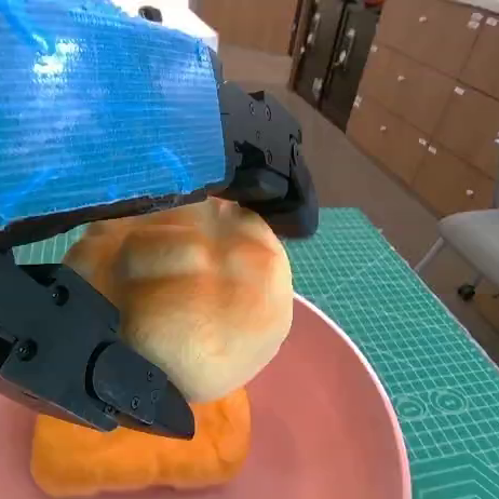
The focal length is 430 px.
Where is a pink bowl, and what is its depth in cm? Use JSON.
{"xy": [328, 456], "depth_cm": 21.4}
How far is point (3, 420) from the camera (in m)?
0.193
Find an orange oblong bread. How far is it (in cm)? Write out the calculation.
Pixel: (79, 461)
Edge pixels: (31, 464), (250, 433)
Span in pixels = √((250 − 31)² + (464 − 433)²) = 221 px
Actual span ≈ 10.2 cm
Depth = focal length × actual span ÷ span in pixels = 430 × 10.2 ÷ 221 = 19.8 cm
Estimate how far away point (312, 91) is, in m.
2.683
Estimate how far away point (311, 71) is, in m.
2.670
